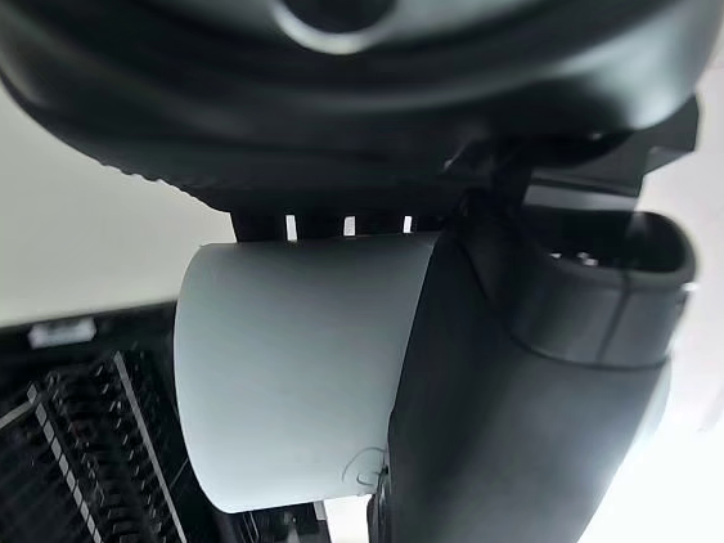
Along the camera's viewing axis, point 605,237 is 0.054 m out.
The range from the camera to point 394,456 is 0.080 m.
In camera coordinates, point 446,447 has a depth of 0.063 m.
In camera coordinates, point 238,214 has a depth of 0.108 m.
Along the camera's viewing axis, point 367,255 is 0.094 m out.
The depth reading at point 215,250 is 0.098 m.
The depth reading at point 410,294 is 0.087 m.
